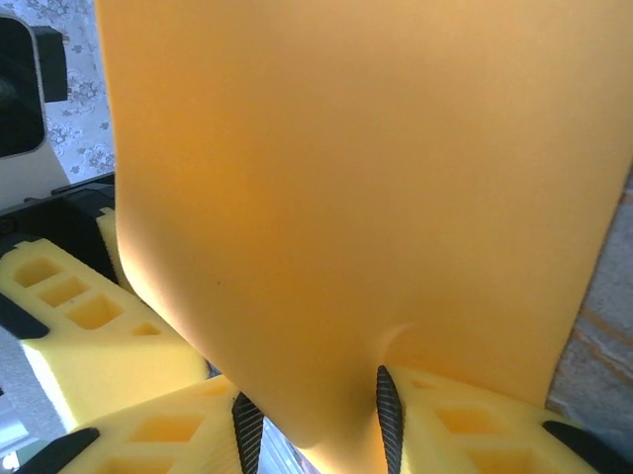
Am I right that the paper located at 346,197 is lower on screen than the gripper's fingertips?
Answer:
no
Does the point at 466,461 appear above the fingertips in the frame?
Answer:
no
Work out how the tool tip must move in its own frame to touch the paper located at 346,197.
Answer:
right by 0.5cm, then up by 4.5cm, then forward by 0.7cm
